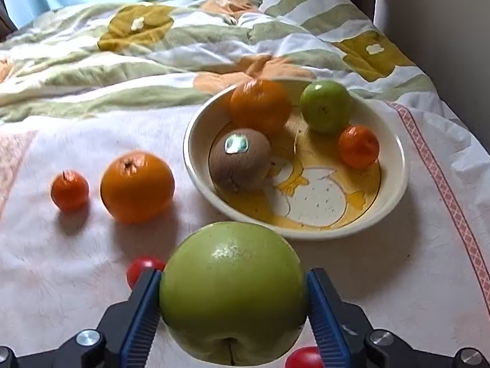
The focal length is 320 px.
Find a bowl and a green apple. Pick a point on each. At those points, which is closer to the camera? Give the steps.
Bowl: at (311, 196), depth ≈ 26.6 cm
Green apple: at (233, 290), depth ≈ 9.4 cm
Comparison: 9.4 < 26.6
Answer: green apple
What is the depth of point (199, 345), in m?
0.097
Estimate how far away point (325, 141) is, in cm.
30.6
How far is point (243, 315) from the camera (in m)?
0.091
